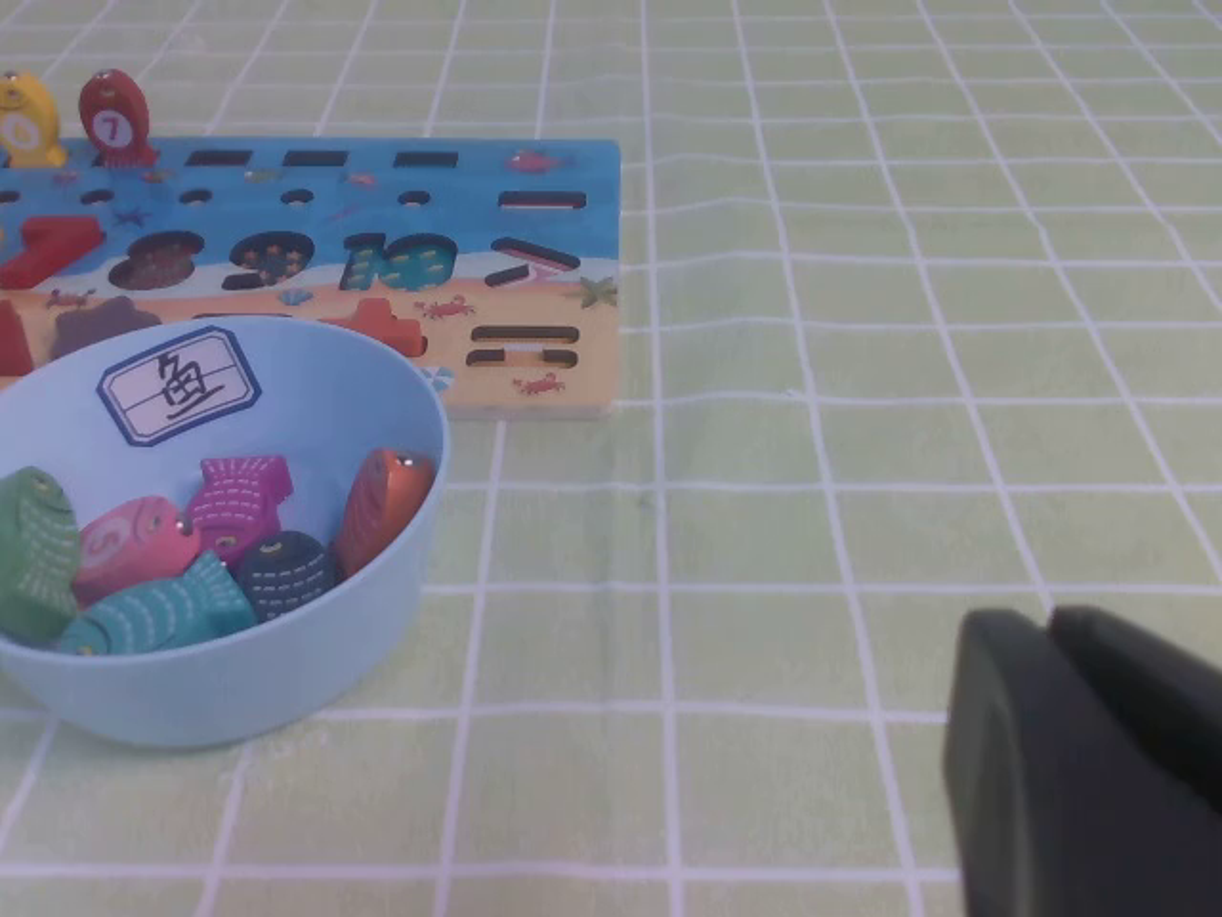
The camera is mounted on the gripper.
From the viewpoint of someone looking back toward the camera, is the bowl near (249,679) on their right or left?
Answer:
right
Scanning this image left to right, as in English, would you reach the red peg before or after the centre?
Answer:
before
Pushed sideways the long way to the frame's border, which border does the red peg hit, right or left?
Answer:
right
